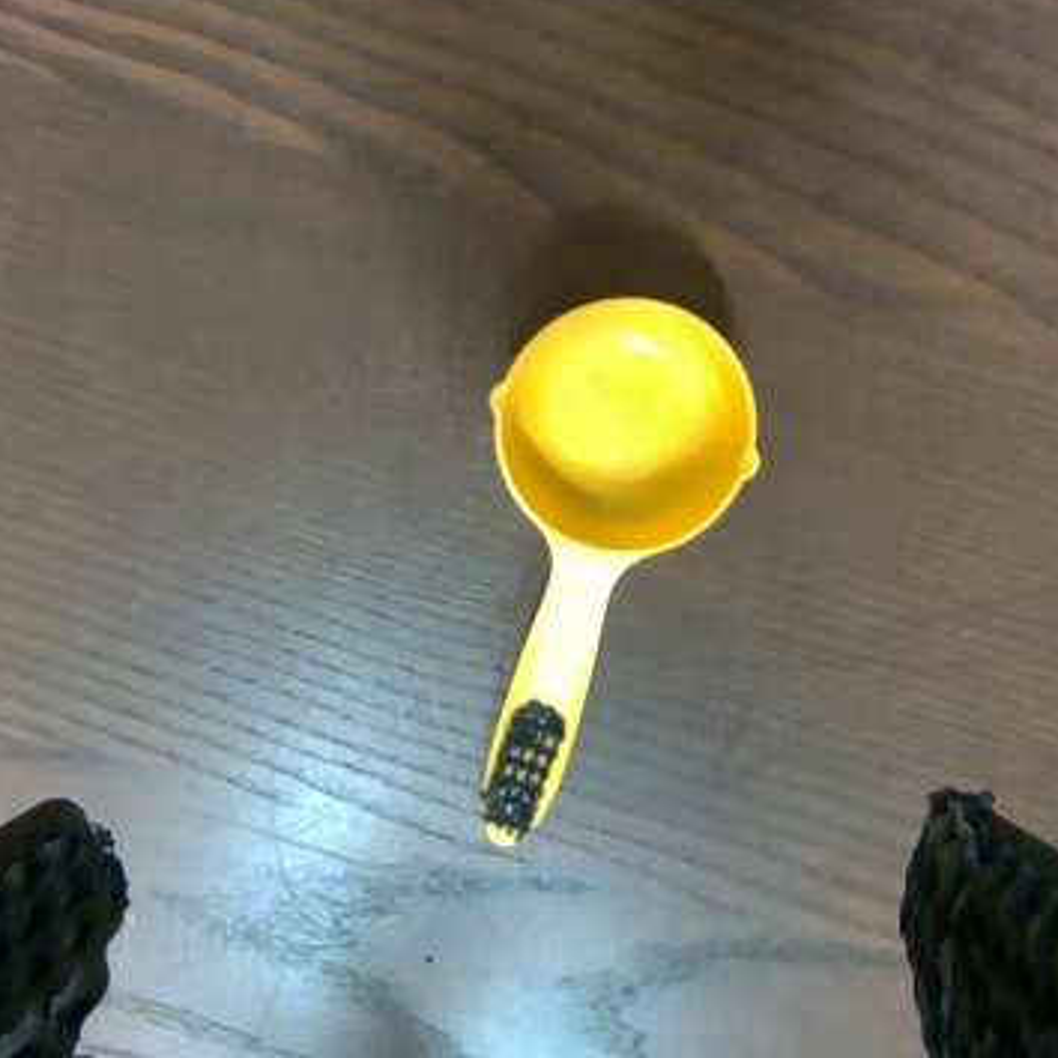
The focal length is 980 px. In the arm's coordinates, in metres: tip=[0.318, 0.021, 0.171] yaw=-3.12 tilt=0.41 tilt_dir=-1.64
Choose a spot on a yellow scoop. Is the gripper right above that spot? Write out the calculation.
Yellow scoop: at (623, 398)
Where the gripper would land: (497, 609)
Gap right in the image ~ 0.034 m
Gap up in the image ~ 0.059 m
Image right, in the arm's axes = (cos(yaw), sin(yaw)) = (cos(-3.12), sin(-3.12)) = (-1.000, -0.022)
Image up, in the arm's axes = (-sin(yaw), cos(yaw)) = (0.022, -1.000)
Move = gap right * image right + gap up * image up = 0.034 * (-1.000, -0.022) + 0.059 * (0.022, -1.000) = (-0.033, -0.060) m
New position = tip + move = (0.318, 0.021) + (-0.033, -0.060) = (0.285, -0.039) m
Length of the move = sqrt((-0.033)**2 + (-0.060)**2) = 0.068 m
Lined up (within 0.02 m)? 0.068 >= 0.02, so no
